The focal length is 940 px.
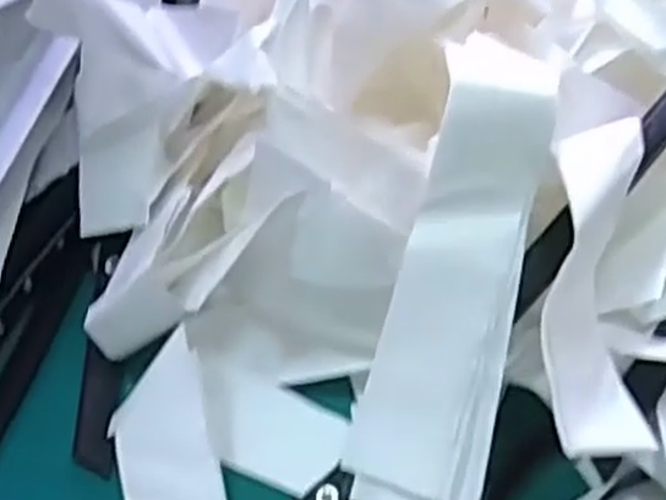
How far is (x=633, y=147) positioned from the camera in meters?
0.446

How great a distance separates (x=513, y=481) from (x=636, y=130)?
0.580 ft

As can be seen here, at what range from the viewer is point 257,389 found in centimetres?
48.2

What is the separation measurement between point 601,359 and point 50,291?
0.294 meters

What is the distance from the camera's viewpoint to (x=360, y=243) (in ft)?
1.457

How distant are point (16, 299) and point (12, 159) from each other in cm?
7.7

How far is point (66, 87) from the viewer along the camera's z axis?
1.848 ft

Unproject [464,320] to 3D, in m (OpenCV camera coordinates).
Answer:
(0.060, 0.032, 0.430)

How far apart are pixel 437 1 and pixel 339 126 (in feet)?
0.428

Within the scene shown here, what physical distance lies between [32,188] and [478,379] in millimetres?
291

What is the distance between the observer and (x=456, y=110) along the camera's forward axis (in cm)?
42.9

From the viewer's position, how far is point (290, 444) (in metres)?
0.473

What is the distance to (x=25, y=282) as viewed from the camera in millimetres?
513

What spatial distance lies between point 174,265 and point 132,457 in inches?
3.83

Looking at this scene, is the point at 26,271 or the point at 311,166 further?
the point at 26,271

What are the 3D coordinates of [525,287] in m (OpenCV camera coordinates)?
(0.088, 0.017, 0.436)

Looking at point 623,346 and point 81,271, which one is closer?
point 623,346

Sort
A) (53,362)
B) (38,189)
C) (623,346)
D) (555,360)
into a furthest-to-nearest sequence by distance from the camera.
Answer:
1. (38,189)
2. (53,362)
3. (623,346)
4. (555,360)

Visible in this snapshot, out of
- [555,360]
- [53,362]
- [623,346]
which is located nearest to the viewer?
[555,360]

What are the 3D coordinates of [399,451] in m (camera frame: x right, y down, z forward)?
(0.030, 0.092, 0.431)

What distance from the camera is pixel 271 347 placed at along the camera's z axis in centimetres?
48.8

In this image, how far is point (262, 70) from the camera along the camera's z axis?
1.538 ft

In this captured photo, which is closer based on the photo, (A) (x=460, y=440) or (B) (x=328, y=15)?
(A) (x=460, y=440)
